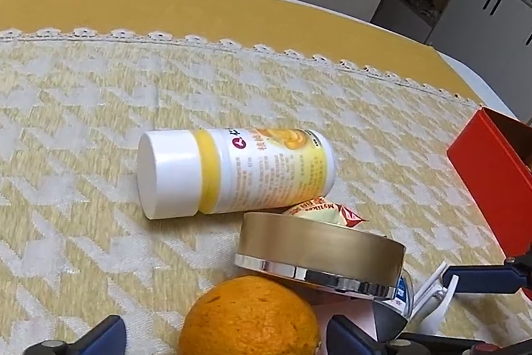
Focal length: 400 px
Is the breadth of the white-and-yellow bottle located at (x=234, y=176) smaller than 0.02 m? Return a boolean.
False
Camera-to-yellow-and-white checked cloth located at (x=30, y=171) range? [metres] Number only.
0.206
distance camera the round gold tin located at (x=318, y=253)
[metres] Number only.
0.143
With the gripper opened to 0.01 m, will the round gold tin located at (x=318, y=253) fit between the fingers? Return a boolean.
False
